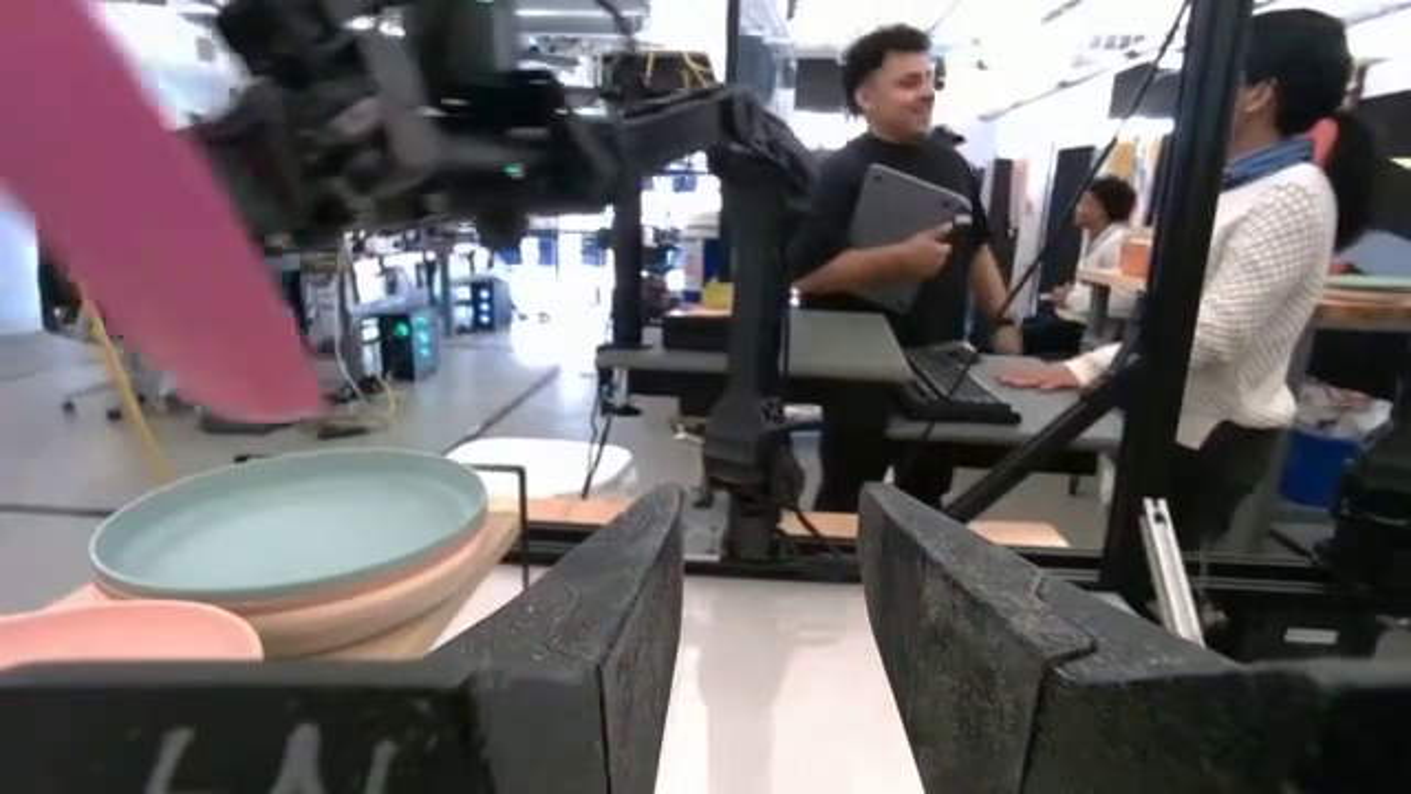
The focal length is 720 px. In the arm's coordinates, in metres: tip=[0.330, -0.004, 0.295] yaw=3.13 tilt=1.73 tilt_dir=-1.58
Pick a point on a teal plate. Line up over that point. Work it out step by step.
Teal plate: at (292, 526)
Going straight down, the gripper lands: below the image
Error right in the image: about -0.254 m
Error up in the image: about 0.289 m
Image right, in the arm's axes = (cos(yaw), sin(yaw)) = (cos(3.13), sin(3.13)) = (-1.000, 0.012)
Image up, in the arm's axes = (-sin(yaw), cos(yaw)) = (-0.012, -1.000)
Move = error right * image right + error up * image up = -0.254 * (-1.000, 0.012) + 0.289 * (-0.012, -1.000) = (0.251, -0.292) m
Target = tip + move = (0.330, -0.004) + (0.251, -0.292) = (0.581, -0.296) m
Length of the move = sqrt(0.251^2 + (-0.292)^2) = 0.385 m
Lined up already (within 0.02 m)? 0.385 >= 0.02, so no
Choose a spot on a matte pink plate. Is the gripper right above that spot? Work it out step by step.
Matte pink plate: at (124, 629)
Going straight down, the gripper lands: below the image
Error right in the image: about -0.235 m
Error up in the image: about 0.145 m
Image right, in the arm's axes = (cos(yaw), sin(yaw)) = (cos(3.13), sin(3.13)) = (-1.000, 0.012)
Image up, in the arm's axes = (-sin(yaw), cos(yaw)) = (-0.012, -1.000)
Move = error right * image right + error up * image up = -0.235 * (-1.000, 0.012) + 0.145 * (-0.012, -1.000) = (0.233, -0.148) m
Target = tip + move = (0.330, -0.004) + (0.233, -0.148) = (0.563, -0.152) m
Length of the move = sqrt(0.233^2 + (-0.148)^2) = 0.276 m
Lined up (within 0.02 m)? 0.276 >= 0.02, so no
